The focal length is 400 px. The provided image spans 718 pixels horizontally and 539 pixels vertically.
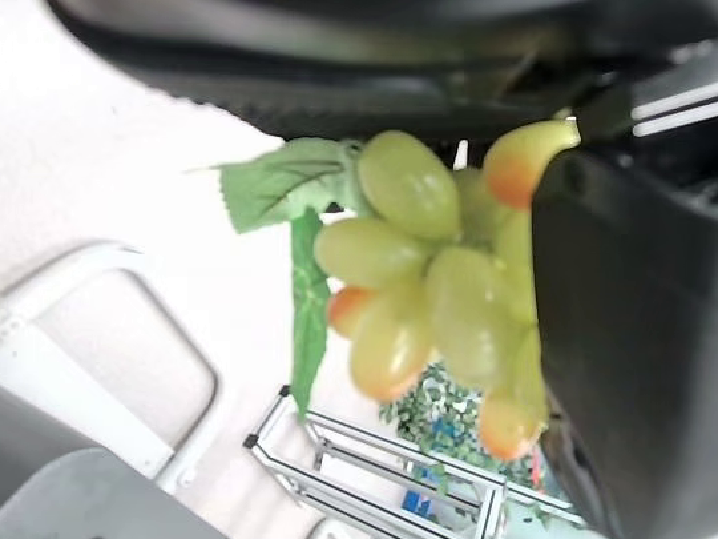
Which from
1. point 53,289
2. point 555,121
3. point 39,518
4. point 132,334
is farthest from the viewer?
point 132,334

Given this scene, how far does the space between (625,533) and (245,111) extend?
0.091 metres

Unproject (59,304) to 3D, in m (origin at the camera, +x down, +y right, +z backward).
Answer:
(0.056, -0.480, -0.711)

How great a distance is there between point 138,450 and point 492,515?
0.803m

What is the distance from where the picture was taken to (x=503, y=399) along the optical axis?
0.068m

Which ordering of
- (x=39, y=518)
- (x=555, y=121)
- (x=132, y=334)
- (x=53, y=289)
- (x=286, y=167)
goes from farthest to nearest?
1. (x=132, y=334)
2. (x=53, y=289)
3. (x=39, y=518)
4. (x=286, y=167)
5. (x=555, y=121)

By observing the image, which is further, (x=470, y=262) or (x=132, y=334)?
(x=132, y=334)

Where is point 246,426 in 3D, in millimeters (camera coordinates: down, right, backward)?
(428, -302, -1150)

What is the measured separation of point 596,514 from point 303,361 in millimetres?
91

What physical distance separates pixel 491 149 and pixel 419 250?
0.023 m

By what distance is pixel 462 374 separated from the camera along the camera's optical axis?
2.81 inches

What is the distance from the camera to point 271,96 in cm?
6.2

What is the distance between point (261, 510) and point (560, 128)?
1.462 m

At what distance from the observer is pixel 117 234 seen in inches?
30.52

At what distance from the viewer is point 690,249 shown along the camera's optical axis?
0.119 ft

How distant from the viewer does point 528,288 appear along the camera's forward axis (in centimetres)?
6.4

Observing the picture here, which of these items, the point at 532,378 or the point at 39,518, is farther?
the point at 39,518

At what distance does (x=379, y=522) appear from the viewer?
1035mm

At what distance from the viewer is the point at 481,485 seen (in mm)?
1022

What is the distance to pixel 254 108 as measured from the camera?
6.7 cm

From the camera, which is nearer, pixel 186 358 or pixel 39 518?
pixel 39 518

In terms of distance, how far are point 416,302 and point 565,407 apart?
1.23 inches

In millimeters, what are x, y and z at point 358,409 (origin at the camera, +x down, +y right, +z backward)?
(571, 4, -1674)
